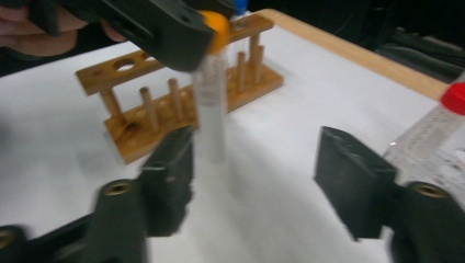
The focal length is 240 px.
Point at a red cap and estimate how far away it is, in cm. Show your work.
Location: (452, 100)
Endpoints: (452, 84), (452, 111)
Apparent span = 111 - 84 = 27 px
Actual span ≈ 1.7 cm
Distance = focal length * actual span / apparent span = 240 * 1.7 / 27 = 15.1 cm
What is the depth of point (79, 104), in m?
0.33
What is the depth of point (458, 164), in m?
0.17
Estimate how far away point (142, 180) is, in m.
0.07
